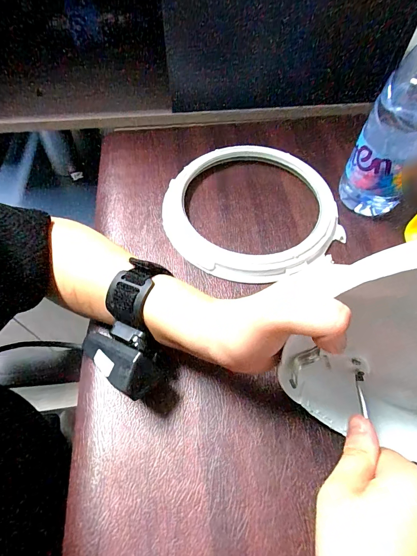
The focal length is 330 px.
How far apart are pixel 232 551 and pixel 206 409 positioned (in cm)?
9.6

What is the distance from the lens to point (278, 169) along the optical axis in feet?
1.39

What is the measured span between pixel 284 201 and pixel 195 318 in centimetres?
24.5

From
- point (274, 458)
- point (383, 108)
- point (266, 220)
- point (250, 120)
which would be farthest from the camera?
point (250, 120)

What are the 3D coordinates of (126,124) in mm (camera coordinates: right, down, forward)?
(-120, -226, 479)

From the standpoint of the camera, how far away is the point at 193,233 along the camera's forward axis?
36.2cm

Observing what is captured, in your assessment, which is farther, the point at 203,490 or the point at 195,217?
the point at 195,217

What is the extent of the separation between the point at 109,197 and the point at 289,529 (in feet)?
1.24

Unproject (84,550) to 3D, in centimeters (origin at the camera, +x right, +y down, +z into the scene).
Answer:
(-8.7, 19.1, 22.8)

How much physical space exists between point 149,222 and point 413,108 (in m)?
0.28

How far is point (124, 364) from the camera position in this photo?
0.769ft

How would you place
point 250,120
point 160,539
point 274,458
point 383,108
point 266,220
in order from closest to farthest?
point 160,539
point 274,458
point 383,108
point 266,220
point 250,120

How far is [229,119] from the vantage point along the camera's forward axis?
0.49 m

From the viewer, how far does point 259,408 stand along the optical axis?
280 millimetres

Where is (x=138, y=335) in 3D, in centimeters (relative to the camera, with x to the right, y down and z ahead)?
(-5.3, 4.4, 24.9)

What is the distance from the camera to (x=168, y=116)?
0.48 meters

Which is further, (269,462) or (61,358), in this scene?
(61,358)

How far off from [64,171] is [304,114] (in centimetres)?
41.7

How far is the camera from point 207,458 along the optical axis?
10.18 inches

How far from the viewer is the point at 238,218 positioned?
0.39m

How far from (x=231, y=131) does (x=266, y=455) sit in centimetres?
45.0

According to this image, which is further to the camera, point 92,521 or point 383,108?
point 383,108

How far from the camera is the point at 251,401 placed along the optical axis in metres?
0.28
